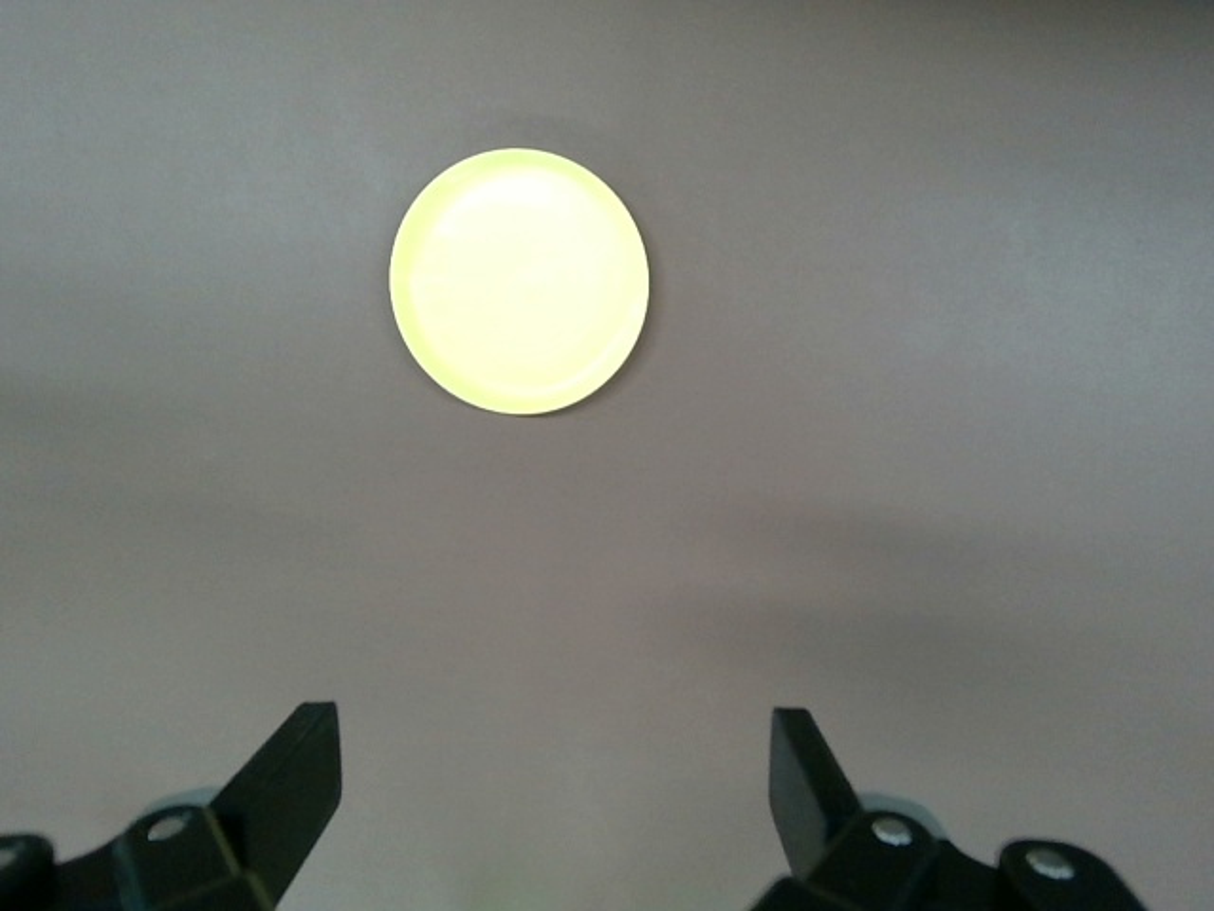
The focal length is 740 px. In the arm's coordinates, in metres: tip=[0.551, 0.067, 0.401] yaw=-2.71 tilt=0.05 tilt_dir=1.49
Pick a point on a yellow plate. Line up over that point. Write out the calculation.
Yellow plate: at (520, 270)
Going straight down, the gripper lands at: (606, 451)
Offset right in the picture ≈ -0.060 m
Offset up in the picture ≈ 0.135 m
Picture right, in the arm's axes = (cos(yaw), sin(yaw)) = (cos(-2.71), sin(-2.71)) = (-0.908, -0.418)
Picture up, in the arm's axes = (-sin(yaw), cos(yaw)) = (0.418, -0.908)
Move = offset right × picture right + offset up × picture up = -0.060 × (-0.908, -0.418) + 0.135 × (0.418, -0.908) = (0.111, -0.098) m
New position = tip + move = (0.551, 0.067) + (0.111, -0.098) = (0.662, -0.031) m
Length of the move = √(0.111² + (-0.098)²) = 0.148 m
Already lined up (within 0.02 m)? 0.148 ≥ 0.02, so no
